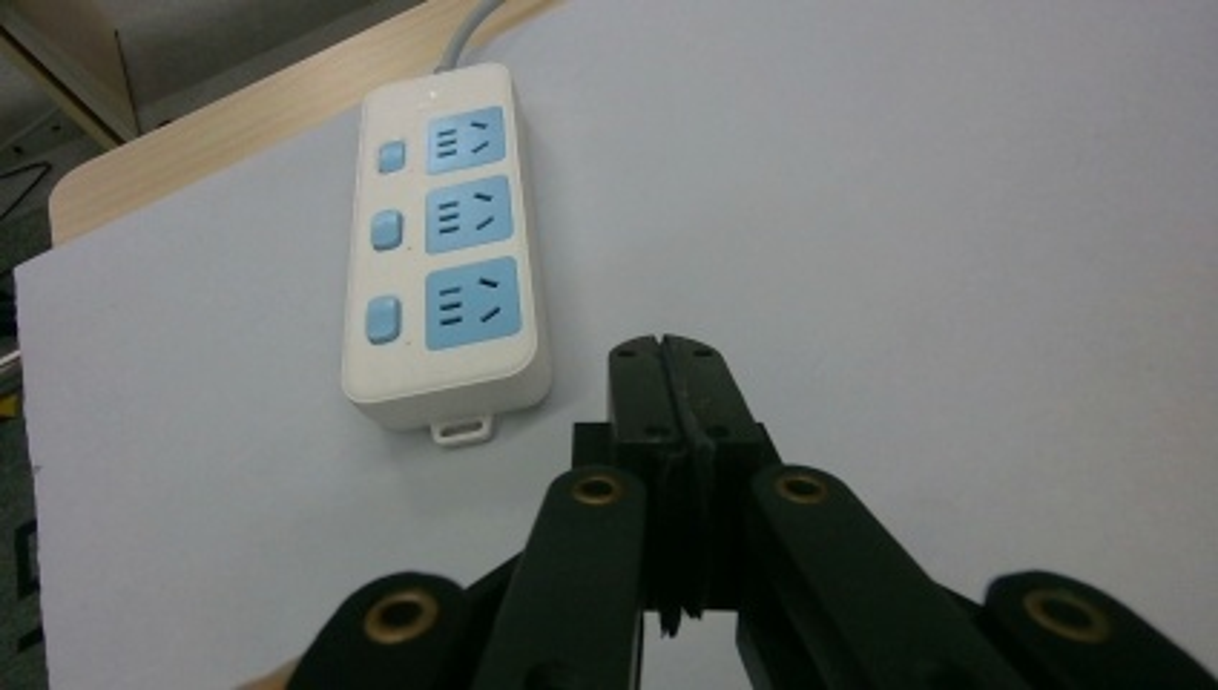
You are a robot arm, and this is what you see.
10 cm wide hole, the white power strip pass or not
Answer yes or no. -> yes
The white power strip — depth? -> around 21.5 cm
